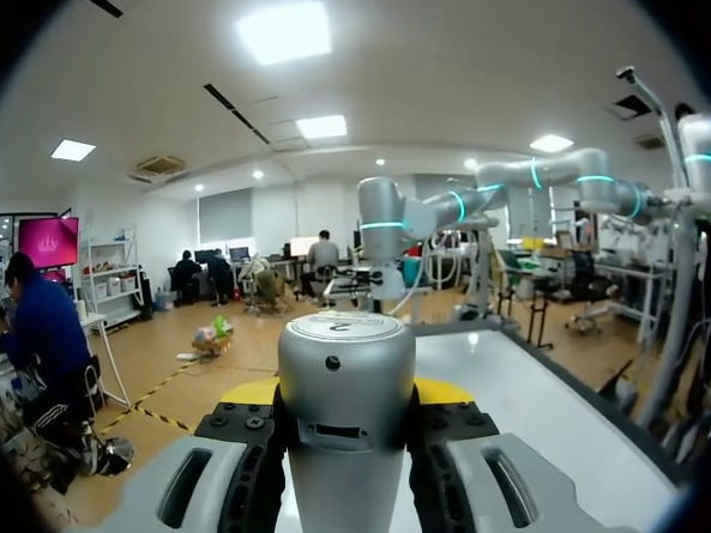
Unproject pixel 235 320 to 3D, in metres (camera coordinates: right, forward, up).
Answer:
(-1.834, 3.524, -0.823)

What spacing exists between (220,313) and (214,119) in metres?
3.091

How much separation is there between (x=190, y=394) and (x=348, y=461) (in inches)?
84.57

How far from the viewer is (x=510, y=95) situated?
1.946 meters

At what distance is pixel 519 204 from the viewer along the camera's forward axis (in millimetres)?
4122

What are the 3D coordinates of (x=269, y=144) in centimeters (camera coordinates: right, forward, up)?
(-130.7, 339.6, 187.4)

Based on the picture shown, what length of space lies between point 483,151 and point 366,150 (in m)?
2.069

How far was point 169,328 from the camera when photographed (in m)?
2.967

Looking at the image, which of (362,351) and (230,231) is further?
(230,231)

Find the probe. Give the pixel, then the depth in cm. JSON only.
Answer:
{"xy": [347, 359], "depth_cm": 7.1}

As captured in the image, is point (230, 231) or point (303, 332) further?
point (230, 231)

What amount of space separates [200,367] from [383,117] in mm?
3556

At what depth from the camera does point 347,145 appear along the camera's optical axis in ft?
12.364

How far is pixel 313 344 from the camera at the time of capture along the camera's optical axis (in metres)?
0.074

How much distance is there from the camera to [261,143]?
10.806 feet

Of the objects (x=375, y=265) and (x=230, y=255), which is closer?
(x=375, y=265)

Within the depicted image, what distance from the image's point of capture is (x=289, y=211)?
504.5cm

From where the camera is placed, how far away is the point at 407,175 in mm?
4891
